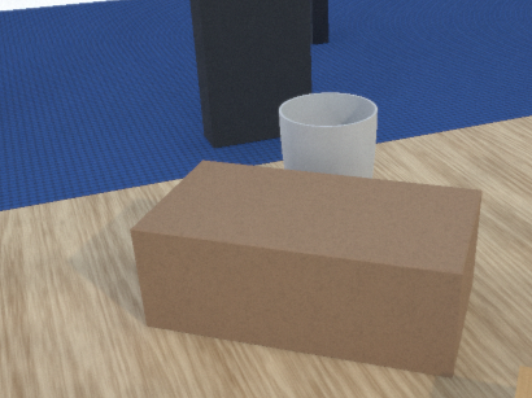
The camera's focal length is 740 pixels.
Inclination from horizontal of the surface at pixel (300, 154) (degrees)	87
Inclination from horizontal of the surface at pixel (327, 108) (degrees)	89
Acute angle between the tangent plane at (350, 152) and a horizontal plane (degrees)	88
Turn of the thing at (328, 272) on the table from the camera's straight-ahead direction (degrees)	68
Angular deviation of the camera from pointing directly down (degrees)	63
